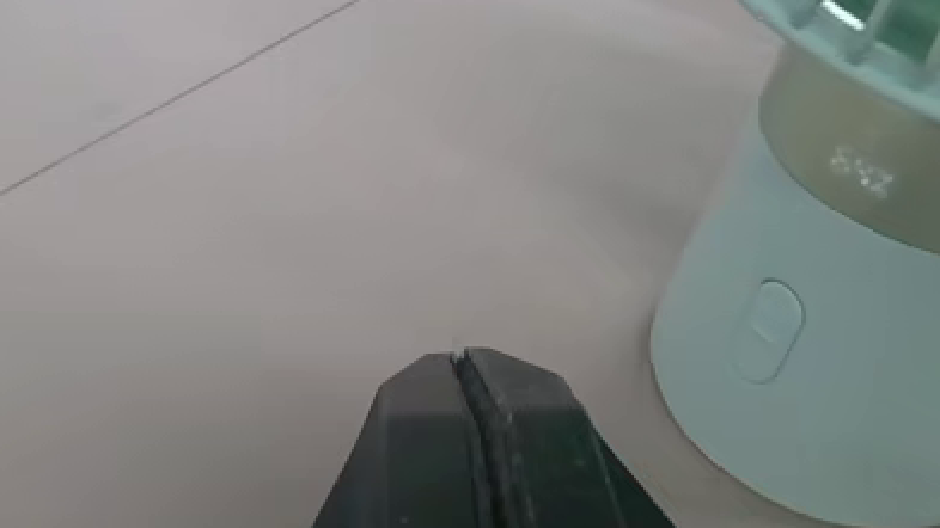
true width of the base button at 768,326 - 0.010 m
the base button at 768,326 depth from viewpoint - 0.172 m
